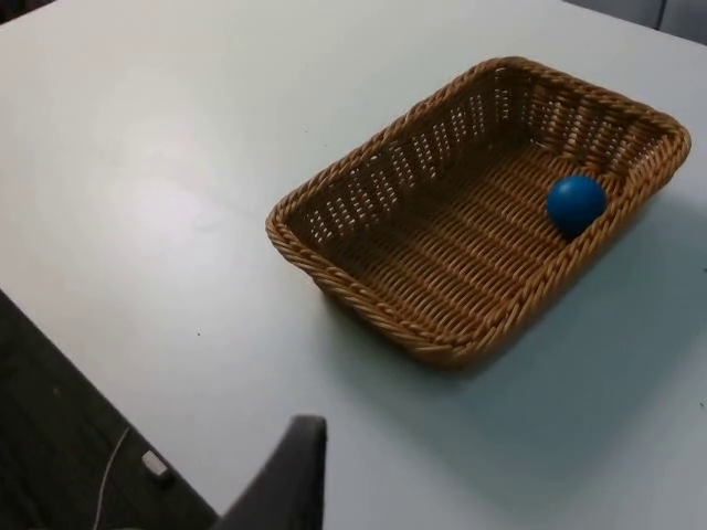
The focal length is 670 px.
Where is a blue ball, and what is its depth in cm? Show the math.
Location: (578, 198)
Endpoints: (553, 223), (595, 181)
Size in the image = sqrt((595 - 553)**2 + (223 - 181)**2) = 59 px
Physical size ~ 4.3 cm
Distance from the camera = focal length * physical size / size in the image = 670 * 4.3 / 59 = 48.8 cm
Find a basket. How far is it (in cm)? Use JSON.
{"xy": [425, 231], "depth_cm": 55.2}
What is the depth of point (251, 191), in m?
0.618
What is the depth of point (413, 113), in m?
0.567
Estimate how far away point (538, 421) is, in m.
0.438
